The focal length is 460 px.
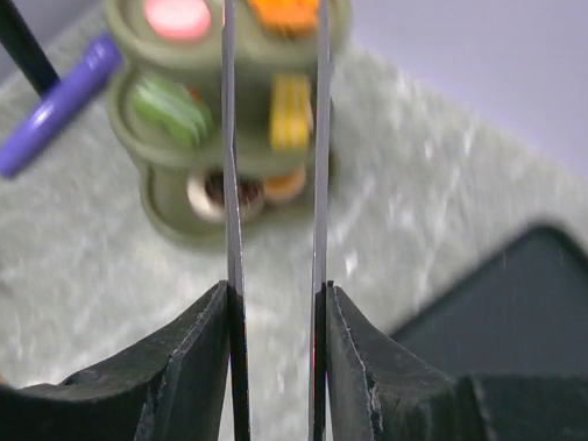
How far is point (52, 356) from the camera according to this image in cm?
49.0

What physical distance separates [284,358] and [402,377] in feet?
1.472

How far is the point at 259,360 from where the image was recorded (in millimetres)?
503

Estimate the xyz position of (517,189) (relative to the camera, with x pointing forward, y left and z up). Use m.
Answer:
(0.604, -0.295, 0.041)

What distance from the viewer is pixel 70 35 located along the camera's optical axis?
0.652 m

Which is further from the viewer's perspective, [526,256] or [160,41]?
[526,256]

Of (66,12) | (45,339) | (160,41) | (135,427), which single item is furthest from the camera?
(66,12)

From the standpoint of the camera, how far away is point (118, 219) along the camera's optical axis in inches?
21.76

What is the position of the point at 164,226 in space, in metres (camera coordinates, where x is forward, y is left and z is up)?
(0.538, 0.152, -0.007)

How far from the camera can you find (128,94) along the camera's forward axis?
0.441 metres

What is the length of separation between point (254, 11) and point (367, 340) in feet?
1.036

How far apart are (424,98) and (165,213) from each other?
0.386 m

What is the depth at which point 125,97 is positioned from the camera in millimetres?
439

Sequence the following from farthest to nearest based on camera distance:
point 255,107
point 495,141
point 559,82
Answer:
1. point 495,141
2. point 559,82
3. point 255,107

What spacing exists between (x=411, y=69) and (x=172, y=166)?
1.325ft

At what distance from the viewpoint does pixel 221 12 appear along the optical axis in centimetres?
34.8

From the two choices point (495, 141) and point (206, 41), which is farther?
point (495, 141)

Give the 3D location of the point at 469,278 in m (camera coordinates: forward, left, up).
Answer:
(0.552, -0.213, -0.071)

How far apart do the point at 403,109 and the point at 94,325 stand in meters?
0.479

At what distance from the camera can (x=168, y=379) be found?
0.255 ft

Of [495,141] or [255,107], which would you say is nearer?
[255,107]

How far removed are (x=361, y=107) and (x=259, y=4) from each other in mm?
319

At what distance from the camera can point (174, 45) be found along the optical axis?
327 mm
